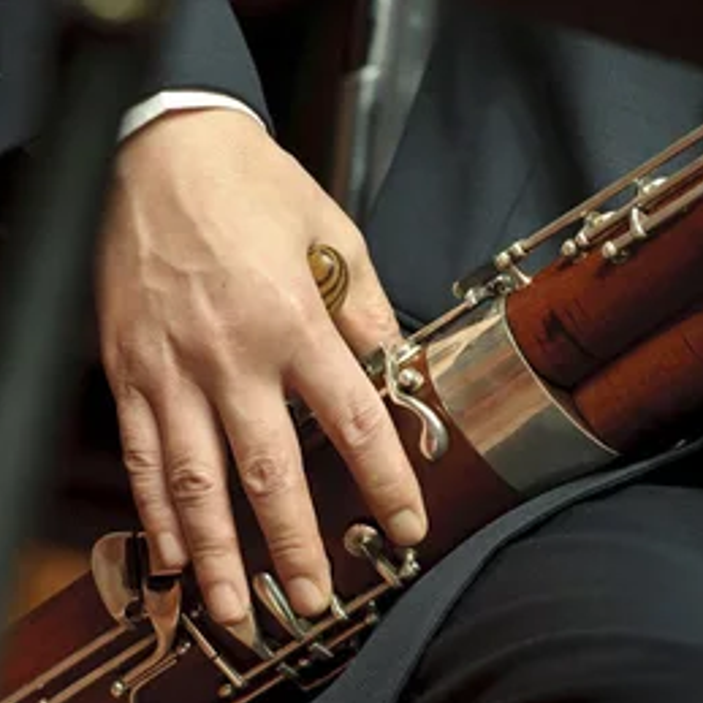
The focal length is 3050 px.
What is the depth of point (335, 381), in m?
1.125
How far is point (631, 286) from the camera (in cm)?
112.4
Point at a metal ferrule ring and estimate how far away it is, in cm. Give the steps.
Pixel: (508, 405)
Edges: (446, 332), (571, 479)
Apparent size = √((571 - 446)² + (479 - 332)²) = 193 px
Actual size ≈ 7.2 cm
Depth = focal length × actual size / apparent size = 3050 × 7.2 / 193 = 113.8 cm
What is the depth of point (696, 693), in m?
1.023
